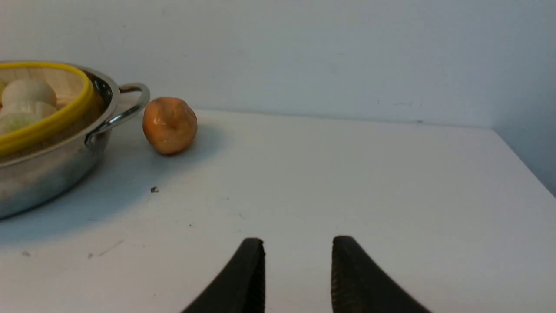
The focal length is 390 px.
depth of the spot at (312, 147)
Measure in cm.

50.8 cm.

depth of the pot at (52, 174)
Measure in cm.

37.3 cm.

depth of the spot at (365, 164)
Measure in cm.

47.5 cm.

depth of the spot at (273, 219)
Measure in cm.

38.6 cm.

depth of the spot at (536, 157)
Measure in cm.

59.1 cm.

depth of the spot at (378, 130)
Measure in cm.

55.4 cm.

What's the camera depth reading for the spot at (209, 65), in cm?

56.4 cm.

